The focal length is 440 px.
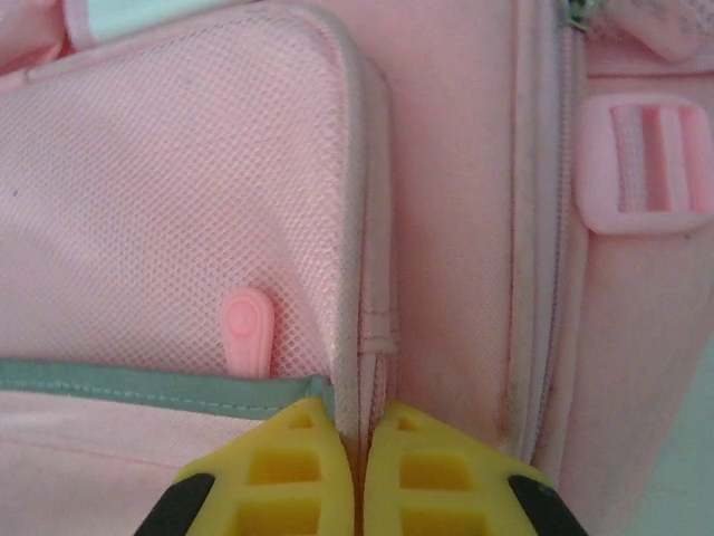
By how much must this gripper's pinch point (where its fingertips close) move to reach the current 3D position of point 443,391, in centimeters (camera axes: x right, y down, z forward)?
(2.0, -0.4, 1.2)

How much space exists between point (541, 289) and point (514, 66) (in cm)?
5.1

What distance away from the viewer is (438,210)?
0.104 meters

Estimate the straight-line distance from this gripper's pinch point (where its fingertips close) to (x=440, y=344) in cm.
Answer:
2.8

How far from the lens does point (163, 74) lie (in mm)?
104

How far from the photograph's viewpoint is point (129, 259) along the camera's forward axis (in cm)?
10.8

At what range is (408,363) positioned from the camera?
106mm

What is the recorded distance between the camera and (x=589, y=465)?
0.379ft

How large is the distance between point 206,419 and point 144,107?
77mm

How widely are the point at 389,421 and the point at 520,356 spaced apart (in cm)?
3.9

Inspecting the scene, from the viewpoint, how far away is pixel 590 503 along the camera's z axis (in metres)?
0.117

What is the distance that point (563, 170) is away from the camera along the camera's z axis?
101mm

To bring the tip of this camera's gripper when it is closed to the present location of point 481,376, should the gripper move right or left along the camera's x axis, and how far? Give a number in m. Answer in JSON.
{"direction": "right", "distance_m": 0.029}

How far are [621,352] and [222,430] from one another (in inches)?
4.00

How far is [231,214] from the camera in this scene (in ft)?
0.327

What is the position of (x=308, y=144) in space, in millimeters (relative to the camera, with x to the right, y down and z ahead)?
(-9, -25, 90)

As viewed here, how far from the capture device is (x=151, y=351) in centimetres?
10.8

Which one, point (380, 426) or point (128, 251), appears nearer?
point (380, 426)

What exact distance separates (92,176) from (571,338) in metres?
0.129

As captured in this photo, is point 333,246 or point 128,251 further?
point 128,251

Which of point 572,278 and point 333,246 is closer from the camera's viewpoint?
point 333,246

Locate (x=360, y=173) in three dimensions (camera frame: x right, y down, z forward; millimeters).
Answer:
(1, -18, 85)

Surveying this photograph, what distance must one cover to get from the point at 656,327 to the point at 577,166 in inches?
1.81

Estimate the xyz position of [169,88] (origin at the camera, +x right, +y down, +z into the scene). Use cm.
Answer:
(-4.4, -4.2, 10.3)

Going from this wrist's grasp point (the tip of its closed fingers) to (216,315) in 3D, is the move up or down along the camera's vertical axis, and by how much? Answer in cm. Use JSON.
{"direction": "up", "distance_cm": 2.3}
